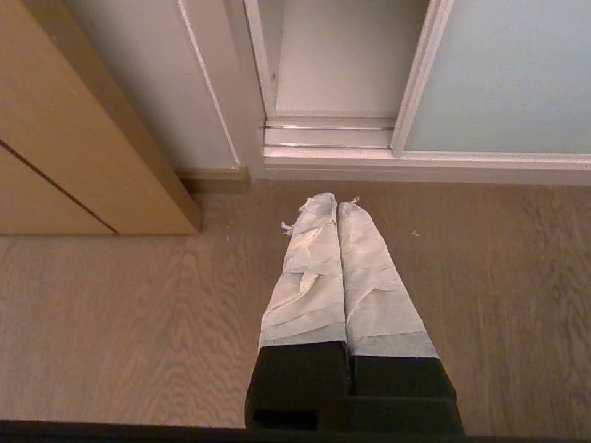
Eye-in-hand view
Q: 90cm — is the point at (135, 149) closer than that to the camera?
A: yes
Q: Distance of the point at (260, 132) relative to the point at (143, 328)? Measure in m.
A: 0.416
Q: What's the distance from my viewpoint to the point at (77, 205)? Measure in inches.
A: 25.2
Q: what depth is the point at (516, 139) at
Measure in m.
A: 0.717
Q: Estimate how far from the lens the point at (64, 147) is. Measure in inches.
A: 19.2
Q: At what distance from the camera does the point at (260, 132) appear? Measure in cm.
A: 72.1
